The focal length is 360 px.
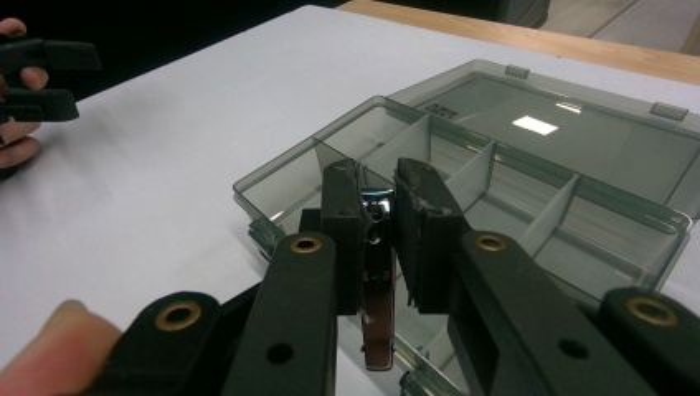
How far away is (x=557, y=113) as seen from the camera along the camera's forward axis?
0.919 ft

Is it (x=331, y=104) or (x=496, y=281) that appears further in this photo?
(x=331, y=104)

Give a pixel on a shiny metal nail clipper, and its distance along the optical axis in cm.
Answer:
(378, 289), 10.0 cm

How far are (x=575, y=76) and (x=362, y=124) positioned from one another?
207 millimetres

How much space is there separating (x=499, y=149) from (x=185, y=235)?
214 mm

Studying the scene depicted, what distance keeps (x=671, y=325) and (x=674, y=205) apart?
0.207 metres

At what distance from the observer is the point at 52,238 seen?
0.268 metres

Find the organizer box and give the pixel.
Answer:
(545, 198)

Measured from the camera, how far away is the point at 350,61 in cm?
39.5

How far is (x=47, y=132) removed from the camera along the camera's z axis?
1.293 feet

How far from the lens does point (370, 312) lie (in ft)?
0.334

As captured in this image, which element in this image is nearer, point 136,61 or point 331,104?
point 331,104

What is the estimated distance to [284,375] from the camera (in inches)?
1.83

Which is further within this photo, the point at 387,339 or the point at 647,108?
the point at 647,108

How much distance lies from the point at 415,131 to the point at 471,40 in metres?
0.214

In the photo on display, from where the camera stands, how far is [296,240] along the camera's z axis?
0.253 feet

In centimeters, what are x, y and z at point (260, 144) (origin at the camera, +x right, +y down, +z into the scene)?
(-7.7, -4.7, 31.1)

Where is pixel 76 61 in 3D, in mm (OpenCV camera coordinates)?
(-254, -128, 332)

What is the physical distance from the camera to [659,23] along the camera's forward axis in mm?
1721
